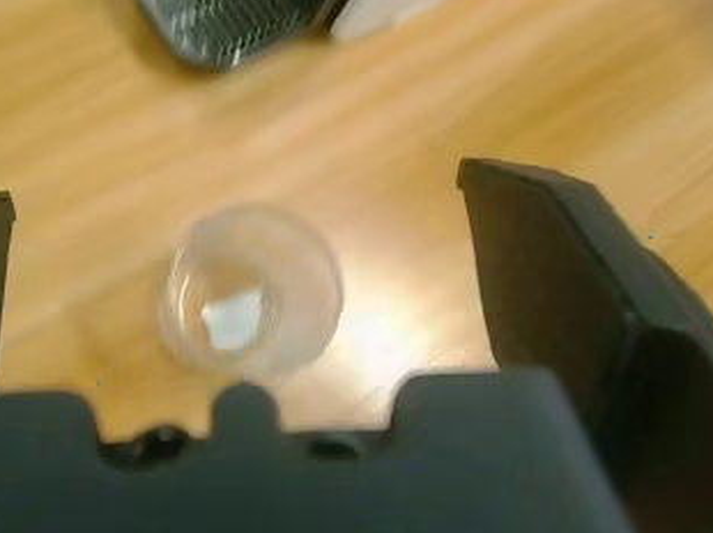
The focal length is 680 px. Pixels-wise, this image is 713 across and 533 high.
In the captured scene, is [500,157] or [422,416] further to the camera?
[500,157]

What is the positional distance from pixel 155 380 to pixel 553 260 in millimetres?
265

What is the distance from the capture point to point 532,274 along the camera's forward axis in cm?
10.6

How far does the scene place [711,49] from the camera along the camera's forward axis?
501 millimetres

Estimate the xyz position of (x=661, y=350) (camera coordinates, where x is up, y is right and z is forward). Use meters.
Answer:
(-0.009, 0.032, 0.082)

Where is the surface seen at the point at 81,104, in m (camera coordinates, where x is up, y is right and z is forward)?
(0.085, -0.143, 0.337)

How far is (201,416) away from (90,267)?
0.093 metres

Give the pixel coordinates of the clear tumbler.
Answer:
[251, 292]

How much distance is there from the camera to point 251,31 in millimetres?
354

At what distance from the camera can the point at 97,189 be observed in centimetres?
33.2

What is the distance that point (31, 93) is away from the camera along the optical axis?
32.8cm

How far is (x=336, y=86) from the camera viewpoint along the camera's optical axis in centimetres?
39.4

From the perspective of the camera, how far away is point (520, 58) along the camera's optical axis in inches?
17.48

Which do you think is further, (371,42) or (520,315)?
(371,42)

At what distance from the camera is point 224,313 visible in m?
0.345

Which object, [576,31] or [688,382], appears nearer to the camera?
[688,382]

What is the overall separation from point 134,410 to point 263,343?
2.88 inches

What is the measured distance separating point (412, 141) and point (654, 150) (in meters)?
0.162
